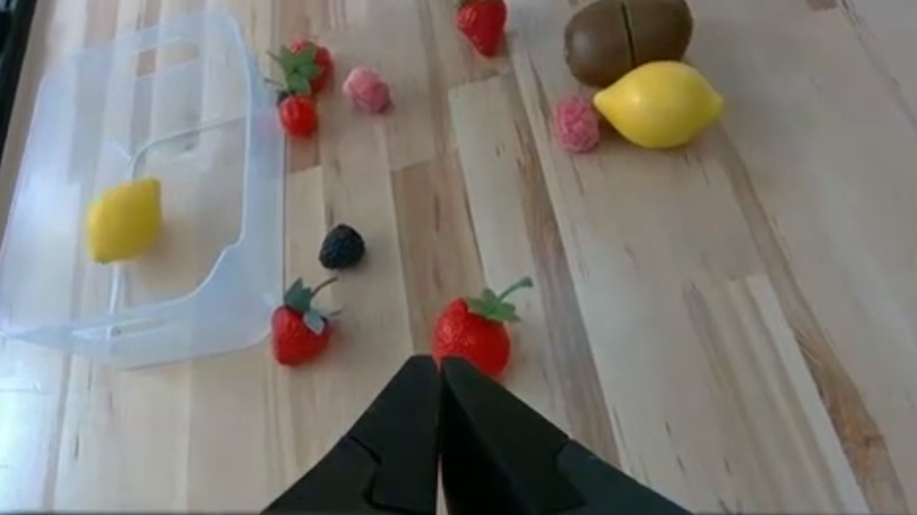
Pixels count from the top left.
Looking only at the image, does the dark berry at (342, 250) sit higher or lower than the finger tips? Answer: higher
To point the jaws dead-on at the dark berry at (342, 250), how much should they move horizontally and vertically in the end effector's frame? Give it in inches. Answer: 1.5 inches to the left and 1.9 inches down
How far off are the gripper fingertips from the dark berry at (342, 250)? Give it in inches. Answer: 9.7 inches
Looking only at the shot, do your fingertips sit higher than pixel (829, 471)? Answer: yes
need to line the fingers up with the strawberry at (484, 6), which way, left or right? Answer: right
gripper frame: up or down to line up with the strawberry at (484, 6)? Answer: up
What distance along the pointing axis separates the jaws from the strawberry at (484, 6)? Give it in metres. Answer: 0.318 metres
